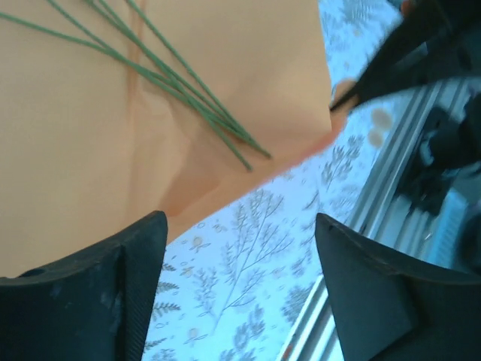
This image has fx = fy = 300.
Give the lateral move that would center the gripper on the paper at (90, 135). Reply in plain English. To line the gripper up with the paper at (90, 135), it needs to move 6 inches left.
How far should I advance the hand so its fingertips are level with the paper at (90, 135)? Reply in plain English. Looking down the gripper's axis, the fingertips are behind the paper at (90, 135) by 6 inches.
